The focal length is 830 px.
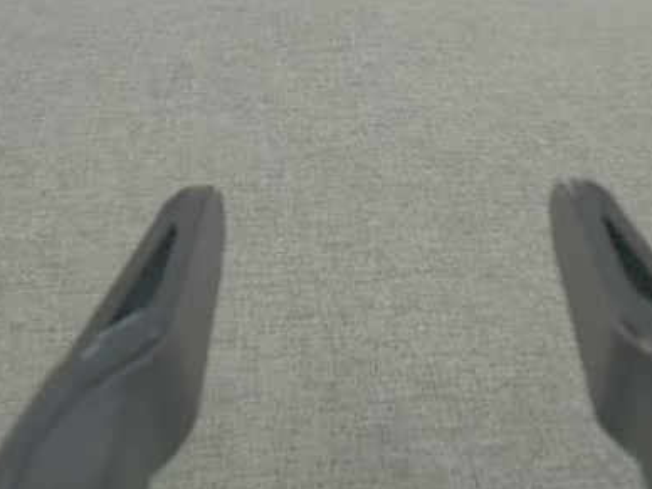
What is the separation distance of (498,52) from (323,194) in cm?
11.8

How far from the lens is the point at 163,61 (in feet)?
1.074

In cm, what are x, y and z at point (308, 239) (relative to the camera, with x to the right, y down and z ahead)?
(-0.5, -0.2, 25.4)

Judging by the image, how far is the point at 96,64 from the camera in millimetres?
326

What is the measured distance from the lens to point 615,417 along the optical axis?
82mm

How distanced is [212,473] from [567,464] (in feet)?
0.274

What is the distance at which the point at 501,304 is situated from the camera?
236 mm

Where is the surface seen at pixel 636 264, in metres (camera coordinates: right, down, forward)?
(0.033, 0.002, 0.086)

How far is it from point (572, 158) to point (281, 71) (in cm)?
11.8

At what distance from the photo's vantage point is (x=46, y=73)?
0.322 metres

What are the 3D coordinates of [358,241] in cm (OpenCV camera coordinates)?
(1.0, -0.2, 25.3)

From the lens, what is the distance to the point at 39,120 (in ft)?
0.979

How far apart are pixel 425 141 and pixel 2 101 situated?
0.157m

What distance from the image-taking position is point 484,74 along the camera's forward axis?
1.049 ft

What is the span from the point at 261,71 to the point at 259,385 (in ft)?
0.476

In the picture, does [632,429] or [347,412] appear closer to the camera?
[632,429]

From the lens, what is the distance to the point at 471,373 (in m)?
0.221

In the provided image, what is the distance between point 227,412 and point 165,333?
0.137 metres

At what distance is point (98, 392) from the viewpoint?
2.98 inches
